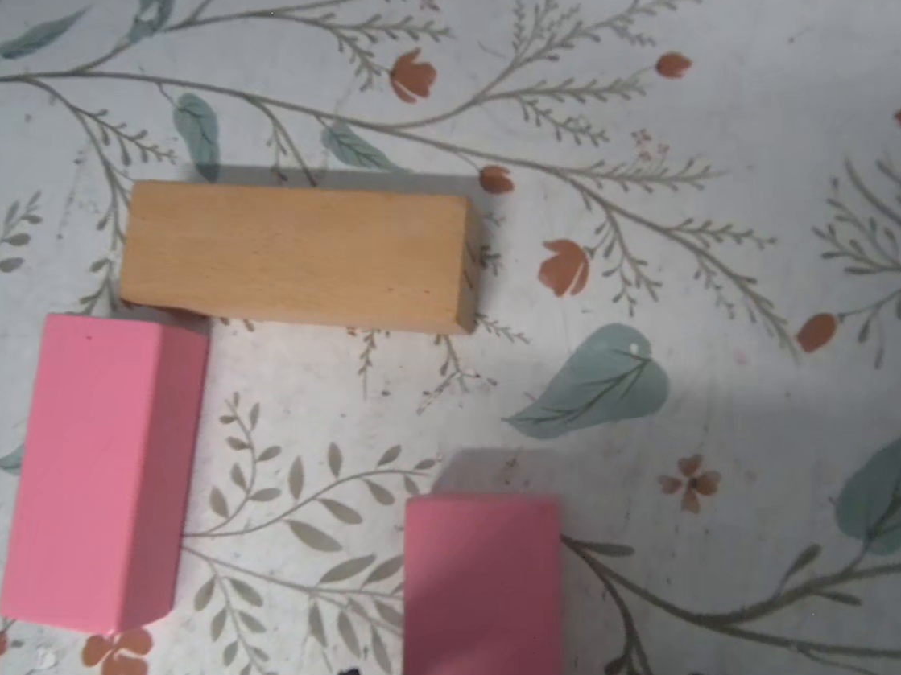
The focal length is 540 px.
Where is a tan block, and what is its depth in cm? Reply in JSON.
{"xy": [294, 258], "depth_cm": 11.0}
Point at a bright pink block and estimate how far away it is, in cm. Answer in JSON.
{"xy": [102, 470], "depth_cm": 11.1}
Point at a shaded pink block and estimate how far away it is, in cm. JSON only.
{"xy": [480, 596], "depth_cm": 9.4}
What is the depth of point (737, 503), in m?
0.108
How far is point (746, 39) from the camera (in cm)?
11.6
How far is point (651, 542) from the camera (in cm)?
11.0
